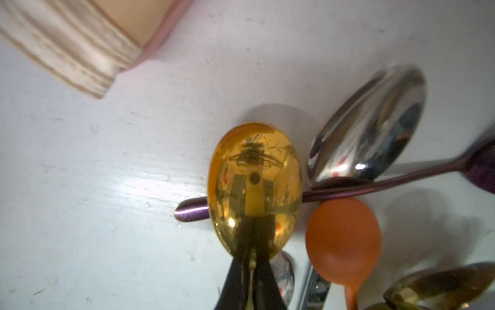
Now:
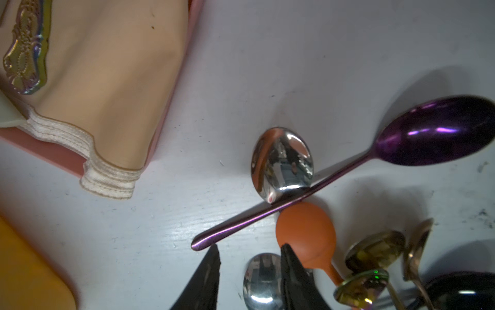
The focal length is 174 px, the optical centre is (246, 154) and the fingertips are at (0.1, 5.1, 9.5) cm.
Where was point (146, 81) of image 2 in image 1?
out of view
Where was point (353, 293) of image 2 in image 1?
out of view
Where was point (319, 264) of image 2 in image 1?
[351, 283]
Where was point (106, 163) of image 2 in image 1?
out of view
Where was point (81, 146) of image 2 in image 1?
out of view
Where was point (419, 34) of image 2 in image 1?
out of view
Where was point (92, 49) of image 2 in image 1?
out of view
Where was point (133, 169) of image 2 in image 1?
[127, 33]
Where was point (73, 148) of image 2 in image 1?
out of view
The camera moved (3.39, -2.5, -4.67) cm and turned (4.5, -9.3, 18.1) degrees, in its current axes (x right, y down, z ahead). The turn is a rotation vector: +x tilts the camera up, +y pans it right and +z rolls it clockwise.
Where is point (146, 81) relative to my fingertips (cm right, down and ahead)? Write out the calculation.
In image 1: out of view, so can't triangulate
Depth by eye ≈ 9.6 cm
Right of the camera ≈ -5.5 cm
Down from the camera ≈ -3.7 cm
Offset = (right, down, depth) - fingertips = (-5.5, -3.7, 9.6) - (0.1, 5.1, 9.5) = (-5.6, -8.8, 0.1) cm
Would closing now pinch that exact spot? no
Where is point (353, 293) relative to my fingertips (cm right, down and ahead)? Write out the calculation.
In image 1: out of view, so can't triangulate
Depth by eye ≈ 12.2 cm
Right of the camera ≈ 7.5 cm
Down from the camera ≈ 9.2 cm
Offset = (right, down, depth) - fingertips = (7.5, 9.2, 12.2) - (0.1, 5.1, 9.5) = (7.4, 4.1, 2.7) cm
Would closing now pinch that exact spot? no
